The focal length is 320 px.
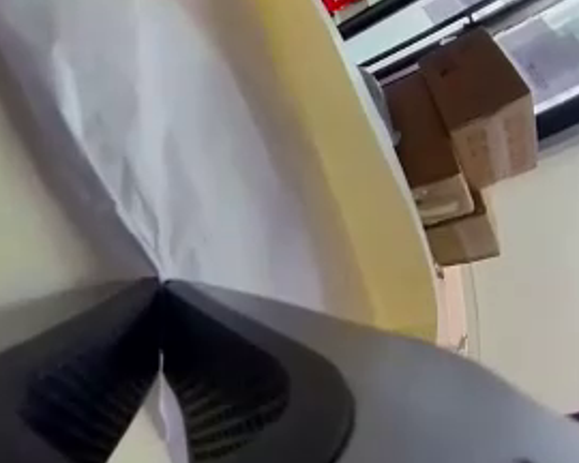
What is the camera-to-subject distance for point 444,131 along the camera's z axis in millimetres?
643

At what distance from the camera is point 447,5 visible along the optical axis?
183.8 centimetres

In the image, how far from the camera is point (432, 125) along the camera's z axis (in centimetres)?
66.2

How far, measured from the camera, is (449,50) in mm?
664

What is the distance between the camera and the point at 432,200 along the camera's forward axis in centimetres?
71.5

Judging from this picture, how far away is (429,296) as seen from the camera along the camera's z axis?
227 mm
